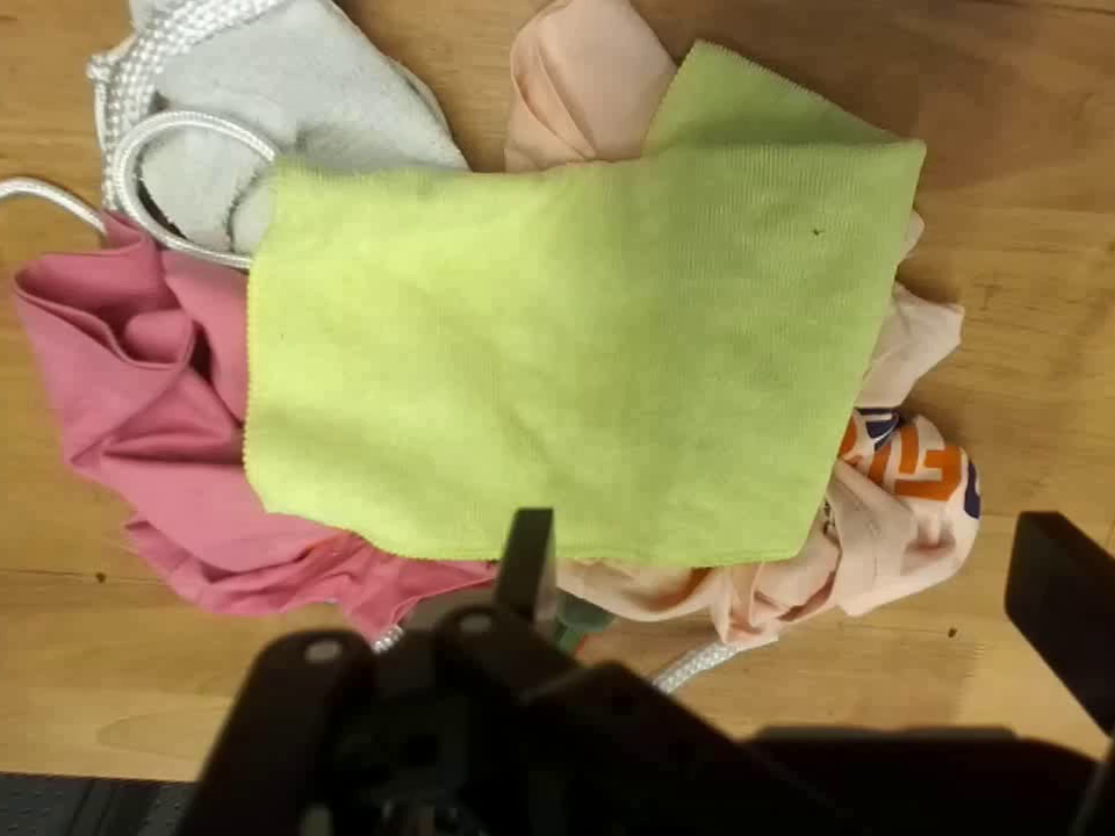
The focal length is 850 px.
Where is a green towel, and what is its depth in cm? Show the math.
Position in the image: (567, 338)
Endpoints: (250, 292), (885, 309)
Apparent span = √((885 − 250)² + (309 − 292)²) = 635 px
Physical span ≈ 23.3 cm
Distance from the camera = focal length × physical span / apparent span = 850 × 23.3 / 635 = 31.2 cm
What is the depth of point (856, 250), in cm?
31.2
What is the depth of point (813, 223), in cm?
30.9
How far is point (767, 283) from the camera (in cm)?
31.2
